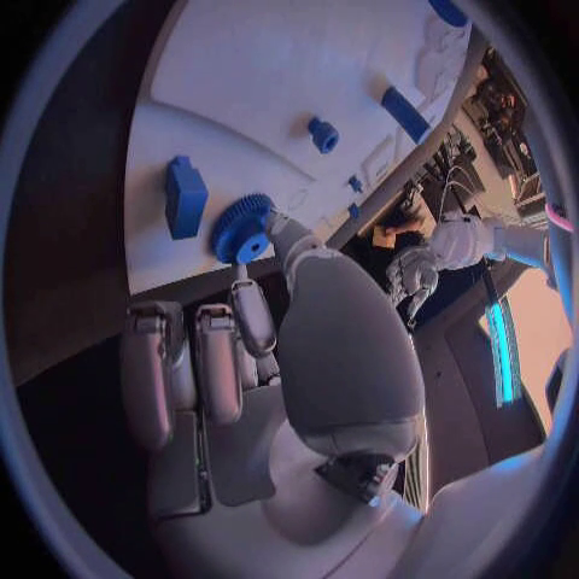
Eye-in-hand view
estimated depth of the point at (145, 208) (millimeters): 61
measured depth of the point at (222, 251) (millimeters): 117
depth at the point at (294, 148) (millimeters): 89
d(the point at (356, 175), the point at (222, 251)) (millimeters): 195
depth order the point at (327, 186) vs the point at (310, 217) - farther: point at (310, 217)
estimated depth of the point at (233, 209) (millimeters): 103
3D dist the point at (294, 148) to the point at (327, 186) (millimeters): 98
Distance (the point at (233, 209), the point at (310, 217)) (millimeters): 140
